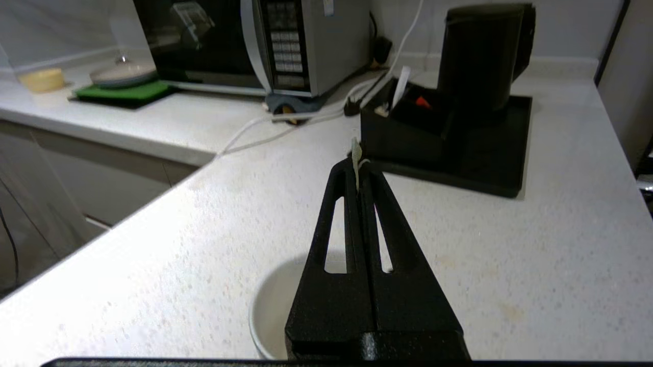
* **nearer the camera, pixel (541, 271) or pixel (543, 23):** pixel (541, 271)
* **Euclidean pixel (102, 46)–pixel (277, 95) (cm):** 112.7
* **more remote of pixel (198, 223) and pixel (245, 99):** pixel (245, 99)
